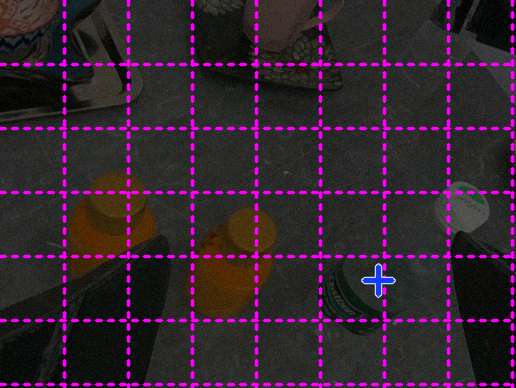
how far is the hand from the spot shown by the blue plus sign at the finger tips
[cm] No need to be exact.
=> 22
